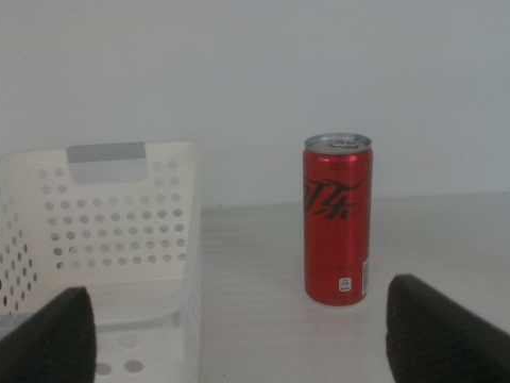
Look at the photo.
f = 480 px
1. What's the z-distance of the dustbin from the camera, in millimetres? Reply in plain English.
It's 466 mm away.
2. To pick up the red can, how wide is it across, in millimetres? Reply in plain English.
My estimate is 55 mm.
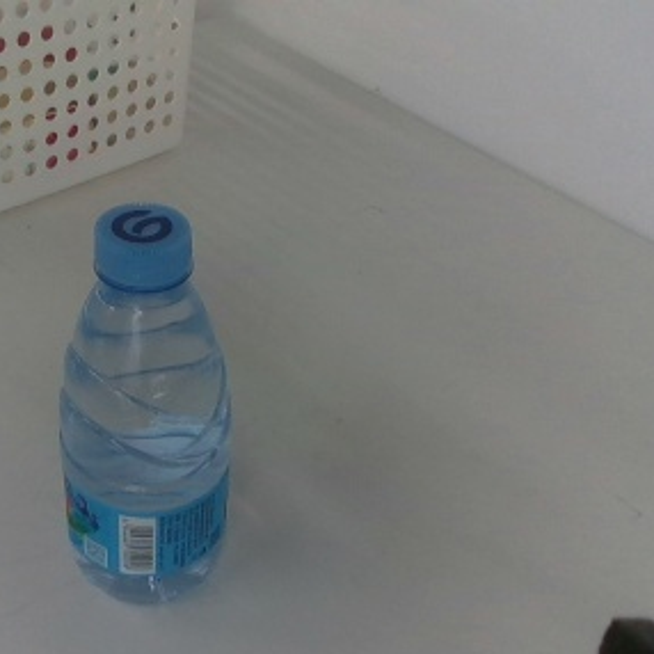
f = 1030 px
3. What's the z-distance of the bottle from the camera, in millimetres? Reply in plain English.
It's 349 mm away.
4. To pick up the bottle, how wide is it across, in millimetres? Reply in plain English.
My estimate is 59 mm.
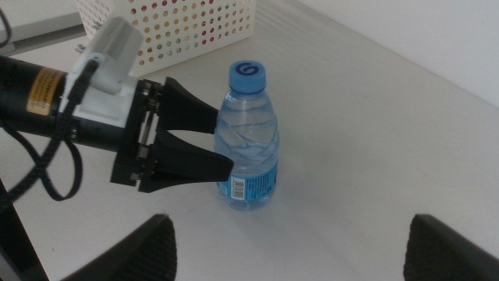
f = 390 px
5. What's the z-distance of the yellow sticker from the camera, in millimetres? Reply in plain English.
It's 276 mm away.
